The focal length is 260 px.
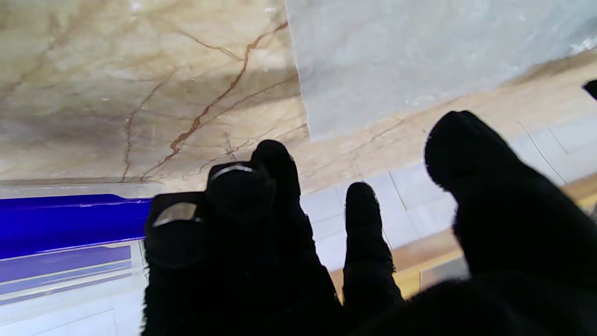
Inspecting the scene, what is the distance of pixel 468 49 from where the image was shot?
0.16 m

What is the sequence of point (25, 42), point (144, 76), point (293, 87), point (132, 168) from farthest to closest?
point (132, 168) > point (293, 87) > point (144, 76) > point (25, 42)

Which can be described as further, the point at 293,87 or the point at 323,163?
the point at 323,163

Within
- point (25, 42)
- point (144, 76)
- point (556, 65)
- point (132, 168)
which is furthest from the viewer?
point (556, 65)

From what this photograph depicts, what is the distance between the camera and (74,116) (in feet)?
0.39

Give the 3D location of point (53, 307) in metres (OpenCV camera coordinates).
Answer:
(-0.327, 0.187, 0.333)

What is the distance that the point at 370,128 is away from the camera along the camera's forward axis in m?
0.23

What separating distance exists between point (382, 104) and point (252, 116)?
10.2cm

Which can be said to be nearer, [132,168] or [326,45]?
[326,45]

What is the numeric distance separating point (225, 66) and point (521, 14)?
0.17 metres

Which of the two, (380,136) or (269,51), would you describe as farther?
(380,136)

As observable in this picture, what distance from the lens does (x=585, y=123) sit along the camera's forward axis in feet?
1.61

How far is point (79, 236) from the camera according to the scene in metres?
0.15

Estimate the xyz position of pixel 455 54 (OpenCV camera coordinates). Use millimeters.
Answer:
(102, -73, 163)

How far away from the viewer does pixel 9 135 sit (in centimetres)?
11.8

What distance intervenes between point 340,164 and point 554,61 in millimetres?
205

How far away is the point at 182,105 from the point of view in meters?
0.14

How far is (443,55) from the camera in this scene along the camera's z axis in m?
0.16

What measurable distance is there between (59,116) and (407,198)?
44.1 cm

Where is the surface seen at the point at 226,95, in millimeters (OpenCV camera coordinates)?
(-39, -39, 139)

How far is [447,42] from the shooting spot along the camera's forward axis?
0.493ft

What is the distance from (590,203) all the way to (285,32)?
61.3cm

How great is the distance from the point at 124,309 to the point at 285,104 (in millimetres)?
376
